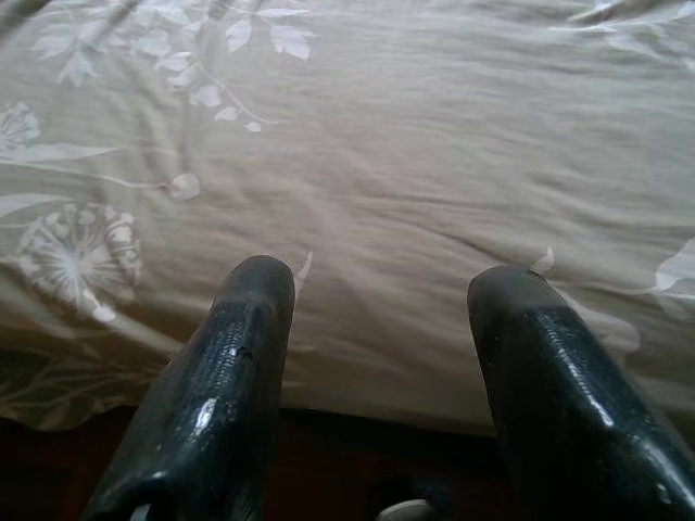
Between the surface at 270,39 and the surface at 525,259, the one more in the foreground is the surface at 525,259.
Seen from the camera, the surface at 329,150 lies at a depth of 30 cm.
The surface at 329,150 lies at a distance from the surface at 119,22 of about 22 cm.
